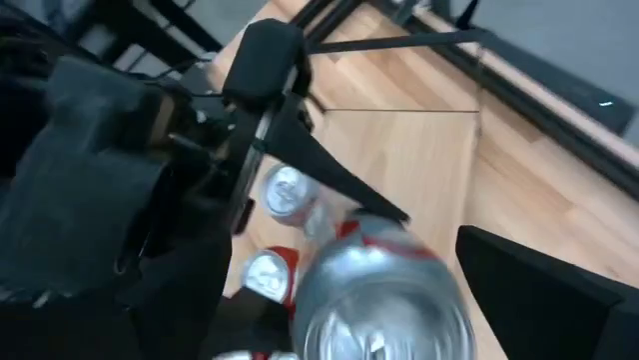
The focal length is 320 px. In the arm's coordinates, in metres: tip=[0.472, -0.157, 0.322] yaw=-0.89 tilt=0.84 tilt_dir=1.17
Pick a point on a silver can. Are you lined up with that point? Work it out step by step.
Silver can: pixel (380, 309)
Going straight down, the gripper lands at: (358, 241)
Error right in the picture ≈ 0.007 m
Error up in the picture ≈ -0.023 m
Picture right, in the arm's axes = (cos(yaw), sin(yaw)) = (cos(-0.89), sin(-0.89)) = (0.629, -0.777)
Picture up, in the arm's axes = (-sin(yaw), cos(yaw)) = (0.777, 0.629)
Move = error right × picture right + error up × picture up = 0.007 × (0.629, -0.777) + (-0.023) × (0.777, 0.629) = (-0.013, -0.020) m
Target = tip + move = (0.472, -0.157) + (-0.013, -0.020) = (0.459, -0.177) m
Distance to move = √((-0.013)² + (-0.020)²) = 0.024 m
Lined up (within 0.02 m)? 0.024 ≥ 0.02, so no
